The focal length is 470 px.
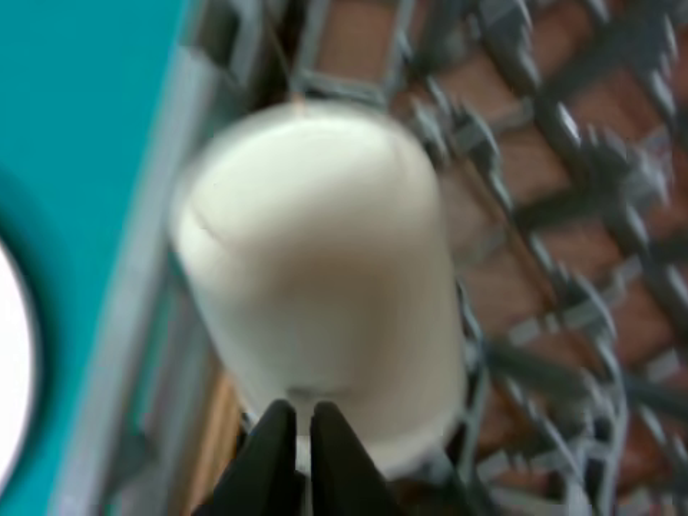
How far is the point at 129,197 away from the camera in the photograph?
0.654 feet

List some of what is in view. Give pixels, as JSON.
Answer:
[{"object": "white cup", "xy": [306, 258]}]

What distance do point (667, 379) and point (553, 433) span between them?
1.87 inches

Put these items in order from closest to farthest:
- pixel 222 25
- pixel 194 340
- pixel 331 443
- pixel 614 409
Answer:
pixel 331 443, pixel 222 25, pixel 194 340, pixel 614 409

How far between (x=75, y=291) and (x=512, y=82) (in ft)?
0.684

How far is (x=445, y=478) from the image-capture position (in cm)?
18.2

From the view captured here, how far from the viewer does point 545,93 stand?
0.644 feet

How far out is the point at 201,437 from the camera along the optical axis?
0.159 meters

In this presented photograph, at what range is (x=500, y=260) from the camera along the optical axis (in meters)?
0.198

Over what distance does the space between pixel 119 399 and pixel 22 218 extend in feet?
0.480

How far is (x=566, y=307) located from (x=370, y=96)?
0.118 m

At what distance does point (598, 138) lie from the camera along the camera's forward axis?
0.198 meters

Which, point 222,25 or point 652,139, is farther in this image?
point 652,139

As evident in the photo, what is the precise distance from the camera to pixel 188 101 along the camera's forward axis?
10.4 centimetres

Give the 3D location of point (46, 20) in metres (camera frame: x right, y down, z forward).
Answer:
(-0.140, -0.112, 0.205)

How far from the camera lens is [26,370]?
0.605 feet

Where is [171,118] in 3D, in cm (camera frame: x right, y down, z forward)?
(-4.0, -3.3, 10.4)

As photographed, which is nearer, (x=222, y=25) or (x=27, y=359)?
(x=222, y=25)
